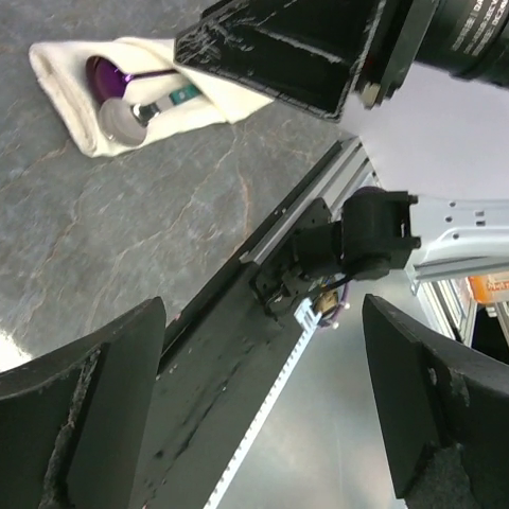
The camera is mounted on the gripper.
1. the cloth at (57,63) less than 0.1 m from the end effector fingertips
Reply YES or NO.
NO
